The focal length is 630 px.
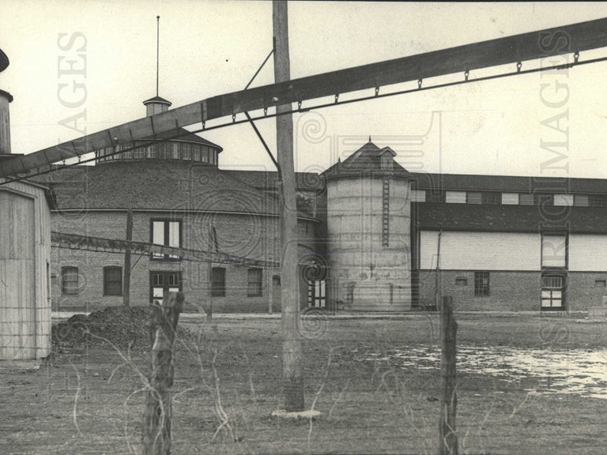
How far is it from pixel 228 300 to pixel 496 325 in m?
14.1

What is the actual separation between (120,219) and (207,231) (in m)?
4.50

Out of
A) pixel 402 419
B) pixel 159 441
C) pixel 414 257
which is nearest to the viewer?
pixel 159 441

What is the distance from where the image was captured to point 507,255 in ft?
126

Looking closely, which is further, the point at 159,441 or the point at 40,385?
the point at 40,385

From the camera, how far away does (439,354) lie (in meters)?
16.0

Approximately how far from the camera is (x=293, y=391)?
8.67 metres

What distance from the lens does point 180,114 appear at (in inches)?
387

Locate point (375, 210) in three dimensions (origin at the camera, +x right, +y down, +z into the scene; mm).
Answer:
(4121, -979, 36201)

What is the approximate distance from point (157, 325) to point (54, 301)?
29.6 meters

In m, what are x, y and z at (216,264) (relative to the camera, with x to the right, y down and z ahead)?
(-4.66, 1.96, 33.76)

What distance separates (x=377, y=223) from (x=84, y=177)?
16910mm

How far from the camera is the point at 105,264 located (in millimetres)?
32443

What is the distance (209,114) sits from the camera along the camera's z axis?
376 inches

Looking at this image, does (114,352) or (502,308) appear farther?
(502,308)

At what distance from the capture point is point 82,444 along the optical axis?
709cm

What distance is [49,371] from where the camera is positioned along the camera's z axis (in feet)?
41.2

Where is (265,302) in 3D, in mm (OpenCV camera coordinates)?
(-2023, 4078, 34114)

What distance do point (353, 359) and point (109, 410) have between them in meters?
6.98

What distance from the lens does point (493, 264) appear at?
38.2m

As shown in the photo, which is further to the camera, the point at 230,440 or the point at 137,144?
the point at 137,144

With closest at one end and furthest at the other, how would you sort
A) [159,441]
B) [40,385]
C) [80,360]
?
[159,441]
[40,385]
[80,360]

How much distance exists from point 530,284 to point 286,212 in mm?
32848
